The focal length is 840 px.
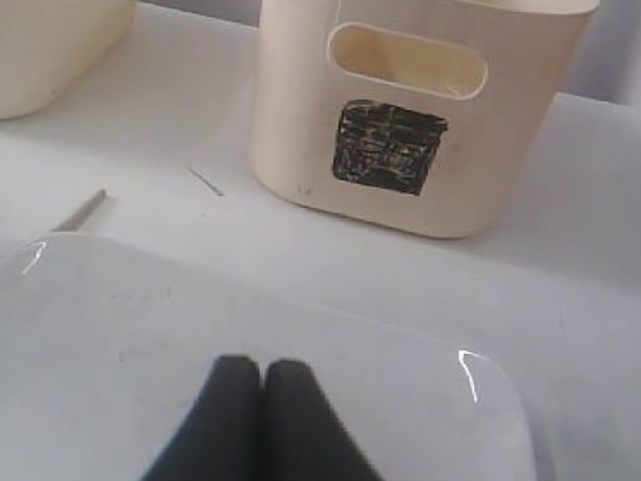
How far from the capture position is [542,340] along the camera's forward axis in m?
0.433

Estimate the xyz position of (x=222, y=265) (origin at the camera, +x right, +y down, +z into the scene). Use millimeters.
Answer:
(-50, 13, 435)

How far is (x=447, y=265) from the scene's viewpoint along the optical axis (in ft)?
1.551

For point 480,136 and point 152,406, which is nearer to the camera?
point 152,406

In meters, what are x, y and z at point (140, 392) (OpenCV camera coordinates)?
(-0.074, 0.062, 0.347)

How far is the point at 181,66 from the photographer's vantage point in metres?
0.634

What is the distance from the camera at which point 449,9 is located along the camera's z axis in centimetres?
38.7

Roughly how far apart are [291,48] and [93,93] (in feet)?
0.657

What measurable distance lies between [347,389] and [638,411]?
13.6 cm

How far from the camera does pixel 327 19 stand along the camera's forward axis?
1.329 ft

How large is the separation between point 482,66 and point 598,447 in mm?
189

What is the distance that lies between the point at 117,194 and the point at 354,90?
147mm

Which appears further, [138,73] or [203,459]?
[138,73]

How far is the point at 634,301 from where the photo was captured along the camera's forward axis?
18.76 inches

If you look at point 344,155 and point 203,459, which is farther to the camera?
point 344,155

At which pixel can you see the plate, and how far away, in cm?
(61,382), 34.3 cm

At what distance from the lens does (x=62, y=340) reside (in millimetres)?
359

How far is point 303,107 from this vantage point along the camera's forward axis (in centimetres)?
44.7
